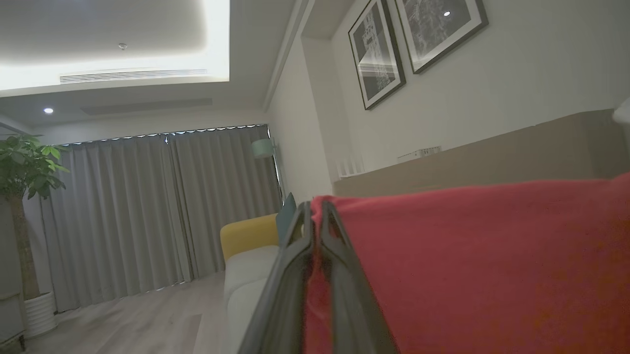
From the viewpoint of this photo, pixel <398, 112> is 1.55 metres away.
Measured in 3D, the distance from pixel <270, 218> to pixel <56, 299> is 2.81 metres.
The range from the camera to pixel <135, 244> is 3.12 metres.
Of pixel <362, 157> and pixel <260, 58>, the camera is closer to pixel <362, 157>.
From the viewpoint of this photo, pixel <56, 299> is 2.73 metres away.
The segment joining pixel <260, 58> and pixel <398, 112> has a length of 1.84 metres.
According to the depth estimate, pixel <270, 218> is 2.86 metres from the camera.
